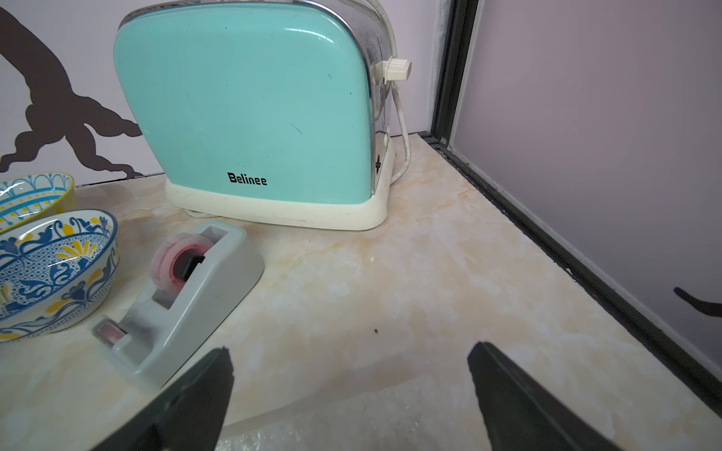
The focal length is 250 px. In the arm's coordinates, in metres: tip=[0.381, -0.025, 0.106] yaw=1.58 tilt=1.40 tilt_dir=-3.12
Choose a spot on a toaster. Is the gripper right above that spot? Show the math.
Toaster: at (257, 85)
Where the gripper would land: (362, 445)
Offset right in the image ≈ -0.076 m
Offset up in the image ≈ 0.179 m
Image right, in the arm's axes = (cos(yaw), sin(yaw)) = (cos(1.58), sin(1.58)) = (-0.009, 1.000)
Image up, in the arm's axes = (-sin(yaw), cos(yaw)) = (-1.000, -0.009)
Move = offset right × image right + offset up × image up = -0.076 × (-0.009, 1.000) + 0.179 × (-1.000, -0.009) = (-0.178, -0.078) m
Target = tip + move = (0.381, -0.025) + (-0.178, -0.078) = (0.203, -0.103) m
Distance to move = √((-0.178)² + (-0.078)²) = 0.194 m
Lined up (within 0.02 m)? 0.194 ≥ 0.02, so no
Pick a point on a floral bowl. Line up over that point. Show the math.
Floral bowl: at (58, 254)
Where the gripper would land: (362, 445)
Offset right in the image ≈ -0.294 m
Offset up in the image ≈ 0.130 m
Image right, in the arm's axes = (cos(yaw), sin(yaw)) = (cos(1.58), sin(1.58)) = (-0.009, 1.000)
Image up, in the arm's axes = (-sin(yaw), cos(yaw)) = (-1.000, -0.009)
Move = offset right × image right + offset up × image up = -0.294 × (-0.009, 1.000) + 0.130 × (-1.000, -0.009) = (-0.127, -0.295) m
Target = tip + move = (0.381, -0.025) + (-0.127, -0.295) = (0.254, -0.320) m
Distance to move = √((-0.127)² + (-0.295)²) = 0.321 m
Lined up to begin with (within 0.02 m)? 0.321 ≥ 0.02, so no
